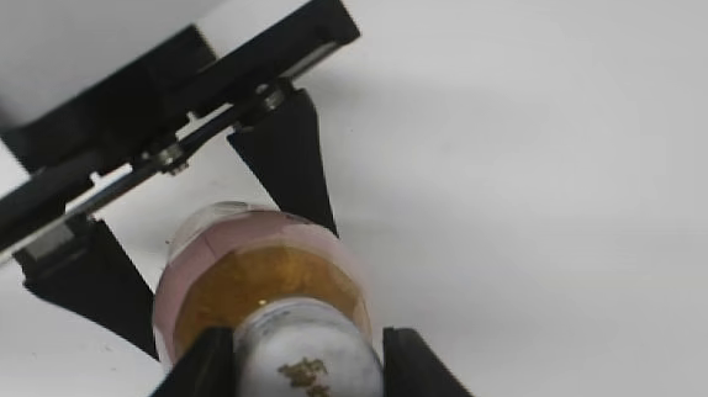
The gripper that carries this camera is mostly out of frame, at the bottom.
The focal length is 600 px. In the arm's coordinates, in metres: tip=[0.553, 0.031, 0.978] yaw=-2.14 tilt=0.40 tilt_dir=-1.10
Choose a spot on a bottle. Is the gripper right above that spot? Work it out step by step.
Bottle: pixel (262, 273)
Going straight down, the gripper lands at: (310, 378)
Error right in the image: about -0.006 m
Error up in the image: about 0.019 m
Image right, in the arm's axes = (cos(yaw), sin(yaw)) = (cos(-2.14), sin(-2.14)) = (-0.539, -0.842)
Image up, in the arm's axes = (-sin(yaw), cos(yaw)) = (0.842, -0.539)
Move = error right * image right + error up * image up = -0.006 * (-0.539, -0.842) + 0.019 * (0.842, -0.539) = (0.019, -0.005) m
New position = tip + move = (0.553, 0.031) + (0.019, -0.005) = (0.572, 0.026) m
Length of the move = sqrt(0.019^2 + (-0.005)^2) = 0.01965 m
Lined up (within 0.02 m)? 0.01965 < 0.02, so yes
